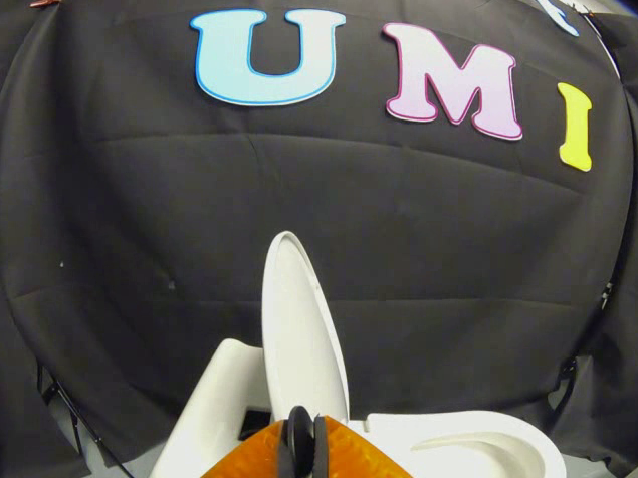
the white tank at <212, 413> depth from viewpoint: 0.32 m
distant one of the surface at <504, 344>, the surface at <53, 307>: The surface at <504, 344>
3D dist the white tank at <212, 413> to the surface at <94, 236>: 0.55 m
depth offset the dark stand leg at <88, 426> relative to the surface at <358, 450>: 0.58 m
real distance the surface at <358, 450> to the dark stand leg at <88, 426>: 1.09 m
